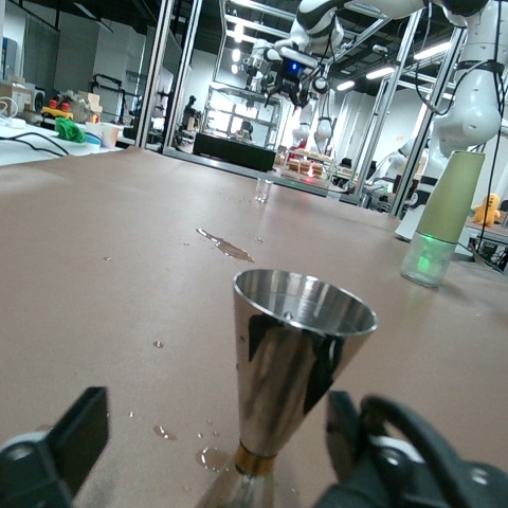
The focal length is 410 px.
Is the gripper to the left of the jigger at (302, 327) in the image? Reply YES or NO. YES
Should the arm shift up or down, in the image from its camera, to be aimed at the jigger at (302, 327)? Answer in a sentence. Judging by the wrist camera, the tool tip reaches alignment with the jigger at (302, 327) by moving up.
